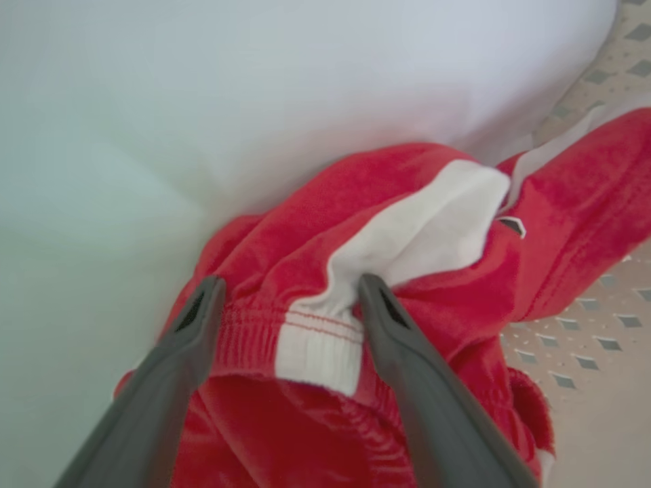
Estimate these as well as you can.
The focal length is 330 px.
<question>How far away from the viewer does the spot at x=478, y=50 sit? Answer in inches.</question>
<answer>5.3 inches</answer>
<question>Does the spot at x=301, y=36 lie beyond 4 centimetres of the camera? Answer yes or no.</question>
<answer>yes</answer>
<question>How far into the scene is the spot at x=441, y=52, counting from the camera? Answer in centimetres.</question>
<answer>12.8 centimetres</answer>
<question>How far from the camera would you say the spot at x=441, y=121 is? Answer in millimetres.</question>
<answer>147 millimetres</answer>
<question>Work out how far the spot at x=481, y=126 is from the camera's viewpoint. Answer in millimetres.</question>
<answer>158 millimetres</answer>
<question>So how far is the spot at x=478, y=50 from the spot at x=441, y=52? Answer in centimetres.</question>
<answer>1.6 centimetres</answer>
